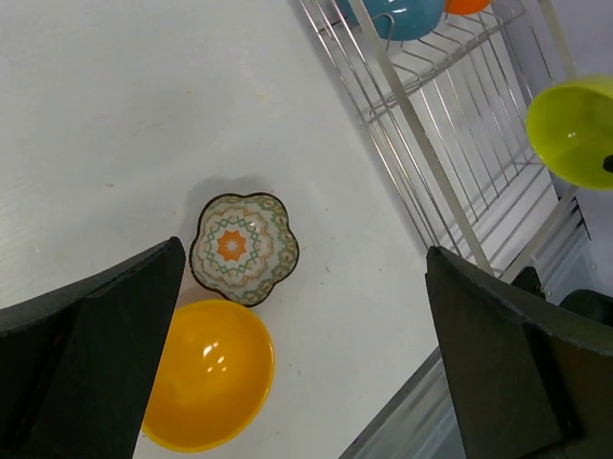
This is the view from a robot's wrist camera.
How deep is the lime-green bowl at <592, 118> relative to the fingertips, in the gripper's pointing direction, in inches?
9.0 in
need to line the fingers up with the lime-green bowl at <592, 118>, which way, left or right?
Right
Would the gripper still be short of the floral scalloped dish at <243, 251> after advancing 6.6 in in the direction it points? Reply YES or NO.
NO
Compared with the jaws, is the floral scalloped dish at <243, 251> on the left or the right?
Left
